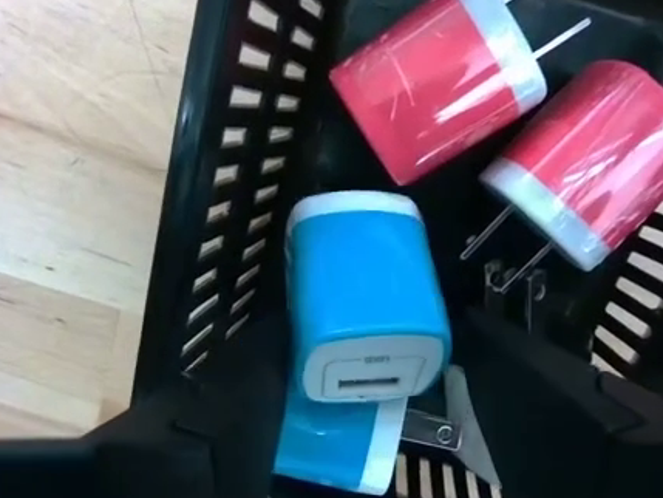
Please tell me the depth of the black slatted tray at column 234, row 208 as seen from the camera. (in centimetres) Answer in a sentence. Relative to the camera, the black slatted tray at column 234, row 208 sits at a depth of 10.3 cm.
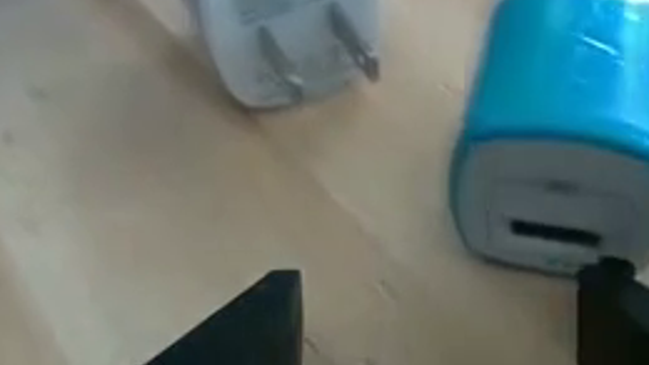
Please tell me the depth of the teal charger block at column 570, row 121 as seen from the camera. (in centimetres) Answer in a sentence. Relative to the camera, the teal charger block at column 570, row 121 sits at a depth of 9.7 cm.
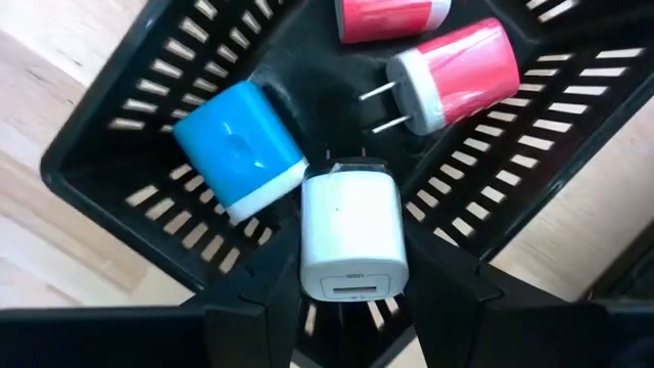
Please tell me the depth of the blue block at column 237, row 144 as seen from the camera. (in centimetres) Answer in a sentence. Relative to the camera, the blue block at column 237, row 144 sits at a depth of 11.3 cm.
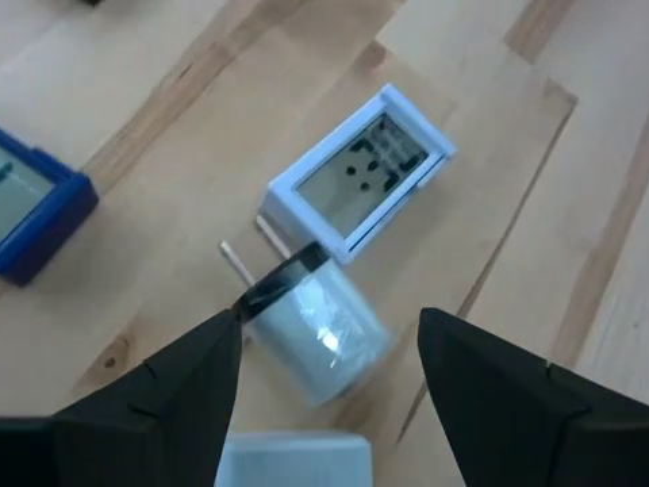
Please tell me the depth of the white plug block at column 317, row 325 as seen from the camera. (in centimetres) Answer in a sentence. Relative to the camera, the white plug block at column 317, row 325 sits at a depth of 10.9 cm.
